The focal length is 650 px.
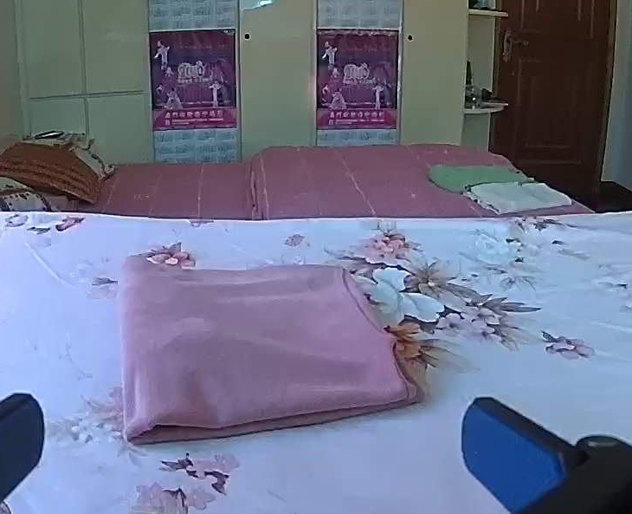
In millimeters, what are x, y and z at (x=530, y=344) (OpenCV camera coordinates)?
(208, 84, 597)

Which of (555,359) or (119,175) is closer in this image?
(555,359)

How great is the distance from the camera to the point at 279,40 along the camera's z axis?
8.870 ft

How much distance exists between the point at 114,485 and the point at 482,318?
40.3 centimetres

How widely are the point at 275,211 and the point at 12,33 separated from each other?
5.260 ft

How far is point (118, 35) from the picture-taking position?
2.574 metres

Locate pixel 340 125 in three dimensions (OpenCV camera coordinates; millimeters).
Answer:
(116, -594, 2885)

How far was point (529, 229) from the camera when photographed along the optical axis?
889 mm

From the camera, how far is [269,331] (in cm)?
54.7

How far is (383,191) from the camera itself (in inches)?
75.01

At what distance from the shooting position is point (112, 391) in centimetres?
51.2

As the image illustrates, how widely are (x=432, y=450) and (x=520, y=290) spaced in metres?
0.311

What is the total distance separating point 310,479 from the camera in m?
0.424

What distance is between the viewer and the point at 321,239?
84.0 cm

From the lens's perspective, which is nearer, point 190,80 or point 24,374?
point 24,374

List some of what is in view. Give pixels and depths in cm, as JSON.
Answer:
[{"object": "brown door", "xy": [553, 25], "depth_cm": 325.7}, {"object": "pink garment", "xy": [256, 354], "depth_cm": 50.9}, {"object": "pink cover", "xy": [343, 179], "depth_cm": 200.7}]

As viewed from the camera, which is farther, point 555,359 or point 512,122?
point 512,122

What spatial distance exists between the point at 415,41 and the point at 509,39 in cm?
77.2
